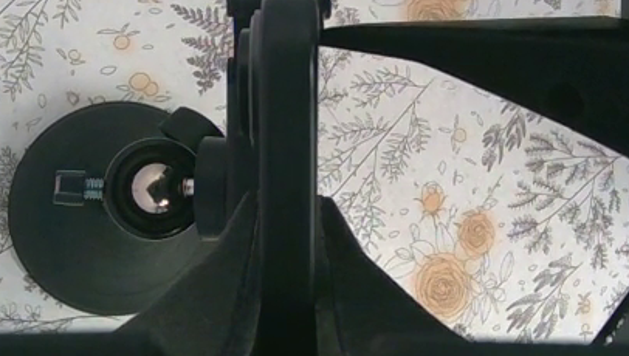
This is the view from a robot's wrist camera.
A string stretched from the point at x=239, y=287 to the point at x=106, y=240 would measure 273 millimeters.
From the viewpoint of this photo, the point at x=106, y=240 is 347 millimeters away.
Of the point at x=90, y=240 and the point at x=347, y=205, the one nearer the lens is the point at x=90, y=240.
